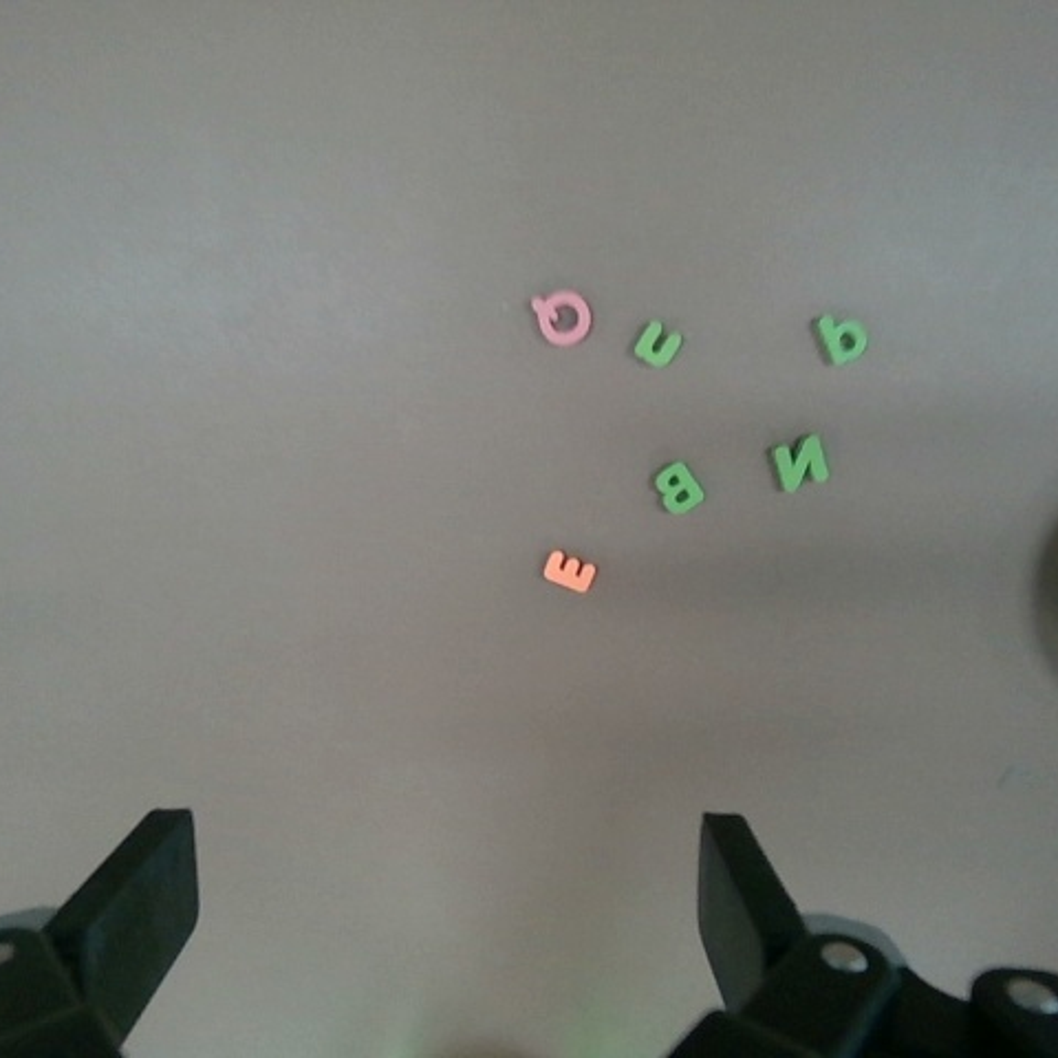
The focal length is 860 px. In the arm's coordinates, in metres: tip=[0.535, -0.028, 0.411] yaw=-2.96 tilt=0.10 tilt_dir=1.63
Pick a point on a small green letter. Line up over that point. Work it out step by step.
Small green letter: at (677, 486)
Spot straight below the gripper: (492, 513)
Offset right in the image ≈ 0.123 m
Offset up in the image ≈ 0.017 m
Image right, in the arm's axes = (cos(yaw), sin(yaw)) = (cos(-2.96), sin(-2.96)) = (-0.984, -0.181)
Image up, in the arm's axes = (-sin(yaw), cos(yaw)) = (0.181, -0.984)
Move = offset right × image right + offset up × image up = 0.123 × (-0.984, -0.181) + 0.017 × (0.181, -0.984) = (-0.118, -0.039) m
New position = tip + move = (0.535, -0.028) + (-0.118, -0.039) = (0.417, -0.067) m
Distance to move = √((-0.118)² + (-0.039)²) = 0.124 m
Lined up already (within 0.02 m)? 0.124 ≥ 0.02, so no
